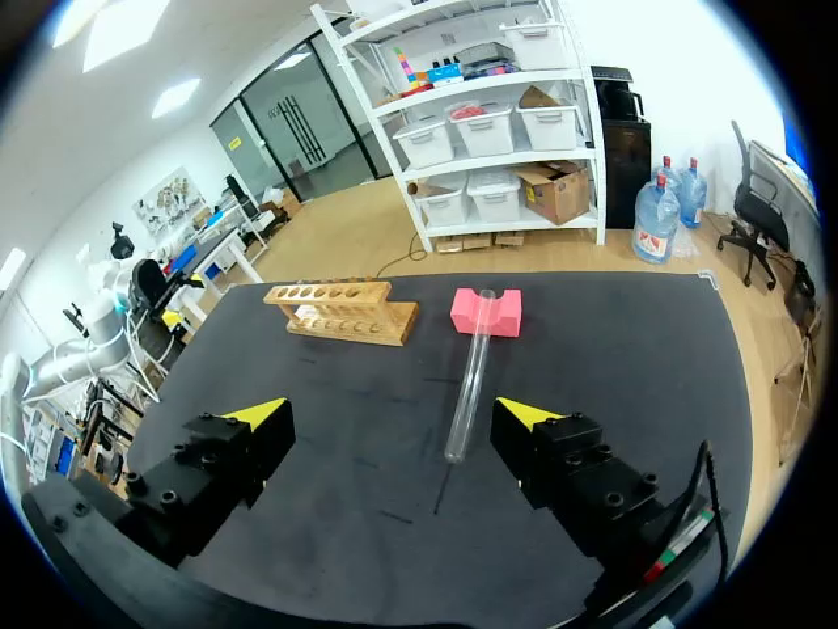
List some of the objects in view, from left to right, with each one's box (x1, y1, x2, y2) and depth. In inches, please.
1. wooden test tube rack: [263, 282, 418, 346]; 15.9 in
2. white plastic storage bin: [393, 117, 454, 168]; 49.9 in
3. white metal shelf: [403, 135, 596, 180]; 44.3 in
4. white plastic storage bin: [415, 173, 469, 227]; 62.3 in
5. white metal shelf: [426, 206, 597, 237]; 55.4 in
6. cardboard box: [435, 236, 464, 253]; 69.2 in
7. white plastic storage bin: [449, 105, 513, 157]; 43.8 in
8. pink foam block: [450, 288, 522, 337]; 11.7 in
9. cardboard box: [462, 233, 492, 250]; 65.3 in
10. white plastic storage bin: [467, 169, 521, 223]; 53.7 in
11. cardboard box: [495, 231, 525, 246]; 60.3 in
12. cardboard box: [515, 161, 591, 225]; 46.2 in
13. white plastic storage bin: [516, 105, 584, 151]; 37.2 in

